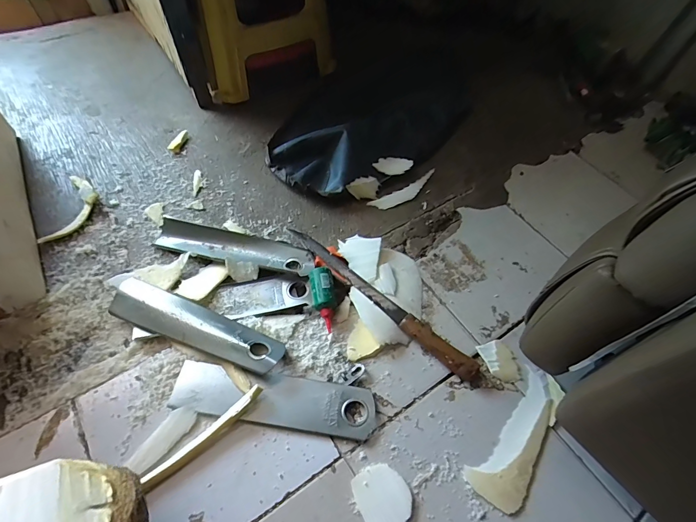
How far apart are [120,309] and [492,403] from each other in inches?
25.03

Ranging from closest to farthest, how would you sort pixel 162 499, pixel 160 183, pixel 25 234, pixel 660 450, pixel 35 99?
pixel 660 450
pixel 162 499
pixel 25 234
pixel 160 183
pixel 35 99

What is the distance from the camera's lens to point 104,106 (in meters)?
0.937

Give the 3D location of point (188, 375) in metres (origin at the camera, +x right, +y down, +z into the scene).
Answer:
(-0.250, 0.179, 0.580)

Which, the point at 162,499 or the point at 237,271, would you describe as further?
the point at 237,271

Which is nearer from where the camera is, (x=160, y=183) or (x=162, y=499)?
(x=162, y=499)

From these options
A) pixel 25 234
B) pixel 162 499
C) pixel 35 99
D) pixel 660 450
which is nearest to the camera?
pixel 660 450

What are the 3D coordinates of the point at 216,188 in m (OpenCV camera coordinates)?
(-0.288, -0.158, 0.810)

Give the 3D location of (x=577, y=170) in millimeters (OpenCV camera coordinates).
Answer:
(578, -228, 934)

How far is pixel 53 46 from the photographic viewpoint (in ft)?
3.471

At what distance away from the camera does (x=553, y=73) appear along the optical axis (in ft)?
3.549

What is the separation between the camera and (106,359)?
23.56 inches

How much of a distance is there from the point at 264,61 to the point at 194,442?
33.59 inches

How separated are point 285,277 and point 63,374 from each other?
0.379 m

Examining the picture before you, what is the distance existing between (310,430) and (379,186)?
516mm

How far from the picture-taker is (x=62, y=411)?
1.789 ft

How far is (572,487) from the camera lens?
1.787 feet

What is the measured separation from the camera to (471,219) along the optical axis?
78.6 centimetres

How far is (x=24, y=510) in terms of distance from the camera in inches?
12.92

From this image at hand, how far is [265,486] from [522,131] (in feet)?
3.288

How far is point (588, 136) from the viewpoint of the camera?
953 millimetres

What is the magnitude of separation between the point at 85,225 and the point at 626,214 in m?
0.881

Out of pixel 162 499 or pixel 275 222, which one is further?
pixel 275 222
